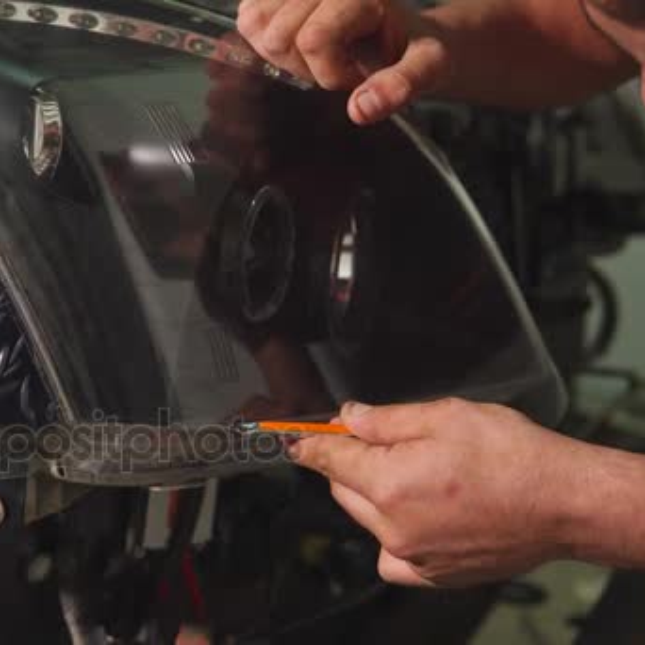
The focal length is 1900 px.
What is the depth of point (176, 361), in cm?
106.4
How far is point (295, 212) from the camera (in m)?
1.151
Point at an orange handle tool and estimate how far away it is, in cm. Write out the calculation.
Position in the image: (297, 427)
Endpoints: (244, 425), (351, 432)
Size in pixels = √((351 - 244)² + (432 - 425)²) = 107 px
Real size ≈ 6.0 cm
Distance from the camera = focal length × real size / size in pixels = 1900 × 6.0 / 107 = 106.5 cm
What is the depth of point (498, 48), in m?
1.325
